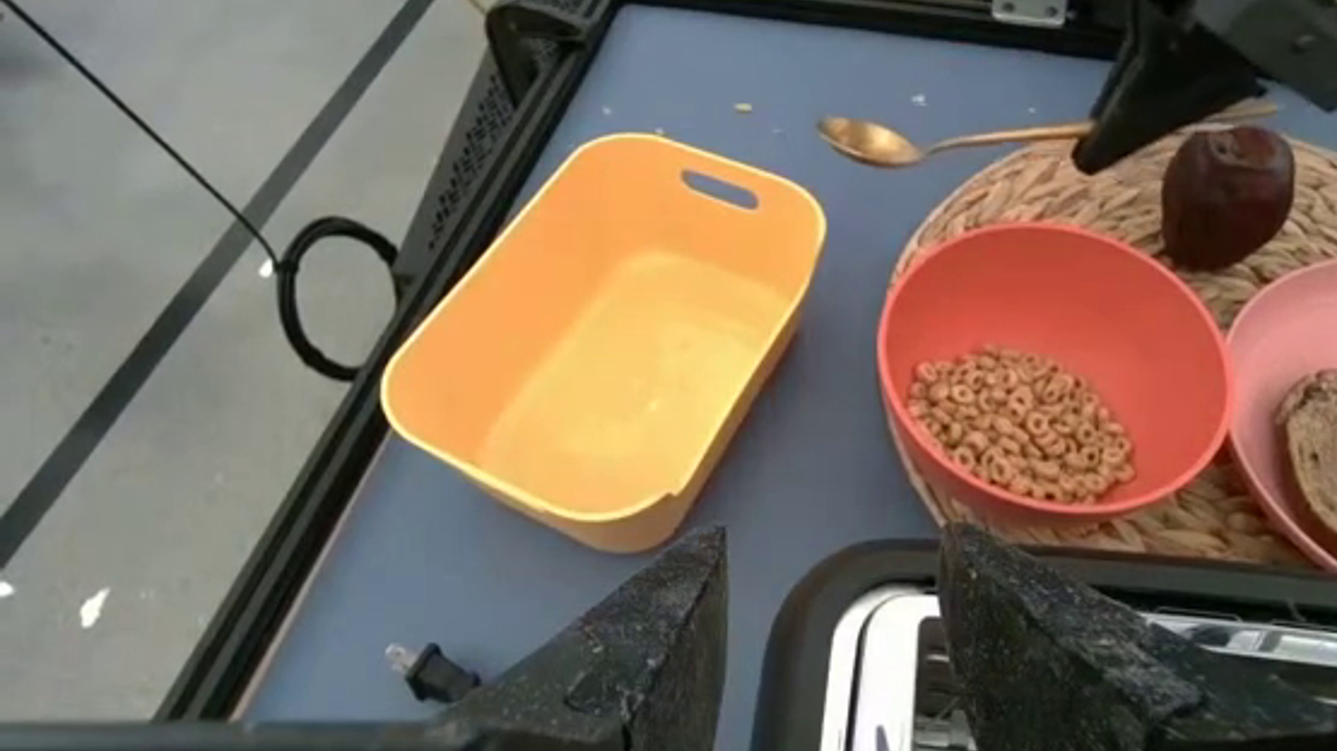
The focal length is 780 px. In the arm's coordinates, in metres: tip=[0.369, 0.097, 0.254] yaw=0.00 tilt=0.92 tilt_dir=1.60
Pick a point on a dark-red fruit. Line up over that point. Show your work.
Dark-red fruit: at (1224, 193)
Spot straight below the gripper: (836, 701)
Gap right in the image ≈ 0.205 m
Gap up in the image ≈ 0.265 m
Image right, in the arm's axes = (cos(yaw), sin(yaw)) = (cos(0.00), sin(0.00)) = (1.000, 0.000)
Image up, in the arm's axes = (-sin(yaw), cos(yaw)) = (0.000, 1.000)
Move = gap right × image right + gap up × image up = 0.205 × (1.000, 0.000) + 0.265 × (0.000, 1.000) = (0.205, 0.265) m
New position = tip + move = (0.369, 0.097) + (0.205, 0.265) = (0.574, 0.362) m
Length of the move = √(0.205² + 0.265²) = 0.335 m
Lined up to begin with (within 0.02 m)? 0.335 ≥ 0.02, so no
